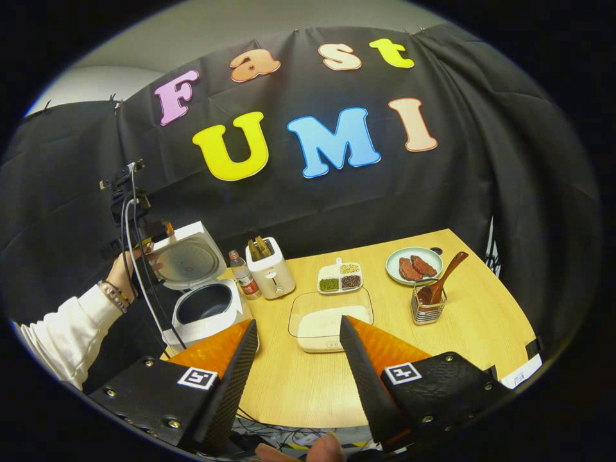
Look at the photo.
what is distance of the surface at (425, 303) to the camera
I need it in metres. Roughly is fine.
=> The camera is 0.43 m from the surface at (425, 303).
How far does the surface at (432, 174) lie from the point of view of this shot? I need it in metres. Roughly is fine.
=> Depth: 0.81 m.
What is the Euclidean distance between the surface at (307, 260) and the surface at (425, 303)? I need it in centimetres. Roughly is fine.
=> roughly 56 cm
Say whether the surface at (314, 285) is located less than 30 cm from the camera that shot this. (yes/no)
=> no
